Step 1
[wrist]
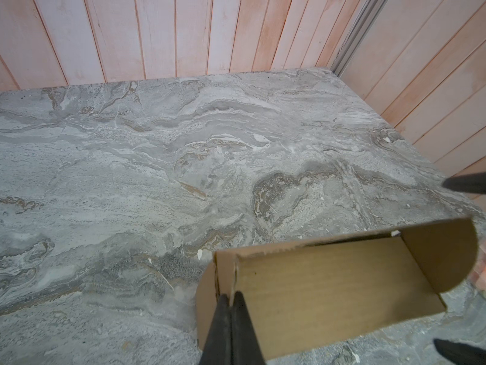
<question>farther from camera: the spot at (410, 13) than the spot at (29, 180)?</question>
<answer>Yes.</answer>
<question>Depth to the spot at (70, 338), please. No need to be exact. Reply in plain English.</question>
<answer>About 19 centimeters from the camera.</answer>
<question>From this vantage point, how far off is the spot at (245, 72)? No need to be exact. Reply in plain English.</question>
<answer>That's 54 centimeters.</answer>
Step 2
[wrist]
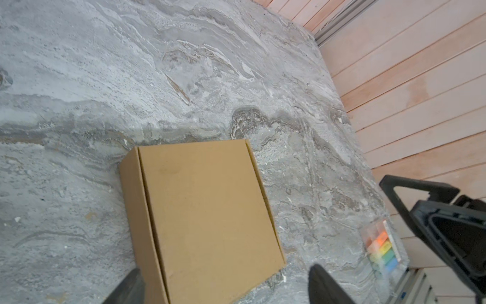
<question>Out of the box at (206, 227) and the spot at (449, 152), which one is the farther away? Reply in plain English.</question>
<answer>The spot at (449, 152) is more distant.</answer>
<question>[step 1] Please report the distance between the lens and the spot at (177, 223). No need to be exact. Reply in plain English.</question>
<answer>It's 28 centimeters away.</answer>
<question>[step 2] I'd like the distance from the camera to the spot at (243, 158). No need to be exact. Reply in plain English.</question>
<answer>Approximately 28 centimeters.</answer>
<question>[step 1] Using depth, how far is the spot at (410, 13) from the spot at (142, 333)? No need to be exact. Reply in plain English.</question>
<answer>83 centimeters or so.</answer>
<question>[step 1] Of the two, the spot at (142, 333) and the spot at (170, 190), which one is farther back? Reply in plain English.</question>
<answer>Farther: the spot at (170, 190)</answer>
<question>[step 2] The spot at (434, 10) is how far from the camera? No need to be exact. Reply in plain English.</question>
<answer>It's roughly 63 centimeters from the lens.</answer>
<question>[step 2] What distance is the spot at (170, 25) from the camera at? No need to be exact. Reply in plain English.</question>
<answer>The spot at (170, 25) sits about 36 centimeters away.</answer>
